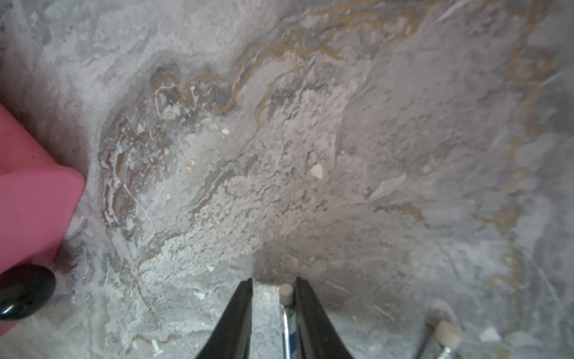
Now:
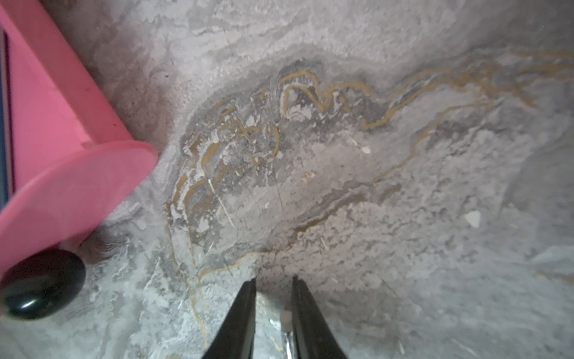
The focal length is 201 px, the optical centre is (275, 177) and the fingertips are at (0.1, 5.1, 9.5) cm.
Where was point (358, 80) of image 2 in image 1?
[205, 72]
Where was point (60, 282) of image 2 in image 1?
[30, 289]
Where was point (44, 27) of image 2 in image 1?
out of view
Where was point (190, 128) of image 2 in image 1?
[101, 145]
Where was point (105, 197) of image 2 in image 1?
[57, 216]
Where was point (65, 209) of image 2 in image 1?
[23, 231]
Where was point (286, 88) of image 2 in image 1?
[157, 93]
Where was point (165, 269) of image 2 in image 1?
[114, 266]
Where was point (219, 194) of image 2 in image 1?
[134, 195]
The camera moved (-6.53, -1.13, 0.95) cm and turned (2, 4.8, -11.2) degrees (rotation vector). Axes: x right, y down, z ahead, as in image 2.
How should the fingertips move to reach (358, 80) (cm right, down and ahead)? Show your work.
Same point in image 1: (205, 72)
Lens distortion: small
Without the rotation = (205, 72) rotated by (-2, -4.8, 11.2) degrees = (209, 65)
Disparity in x = 209 - 358 = -149 px
Pixels from centre = 209 - 275 = -66 px
Depth = (focal length * move right - pixels from centre * move ahead) / disparity = (201 * (-6.53) - (-66) * 0.95) / (-149) = (-1312.53 - (-62.7)) / (-149) = -1249.83 / (-149) = 8.4 cm
Right of the camera ≈ 3.5 cm
Down from the camera ≈ -3.8 cm
Offset = (right, down, depth) - fingertips = (3.5, -3.8, 8.4) - (0.1, 5.1, 9.5) = (3.4, -8.9, -1.1) cm
Between the fingers? no
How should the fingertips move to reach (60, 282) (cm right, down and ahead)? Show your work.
Same point in image 1: (30, 289)
Lens distortion: small
Without the rotation = (30, 289) rotated by (-2, -4.8, 11.2) degrees = (-43, 254)
Disparity in x = -43 - 60 = -103 px
Pixels from centre = -43 - 275 = -318 px
Depth = (focal length * move right - pixels from centre * move ahead) / disparity = (201 * (-6.53) - (-318) * 0.95) / (-103) = (-1312.53 - (-302.1)) / (-103) = -1010.43 / (-103) = 9.8 cm
Right of the camera ≈ -10.5 cm
Down from the camera ≈ 4.8 cm
Offset = (right, down, depth) - fingertips = (-10.5, 4.8, 9.8) - (0.1, 5.1, 9.5) = (-10.6, -0.3, 0.3) cm
Between the fingers? no
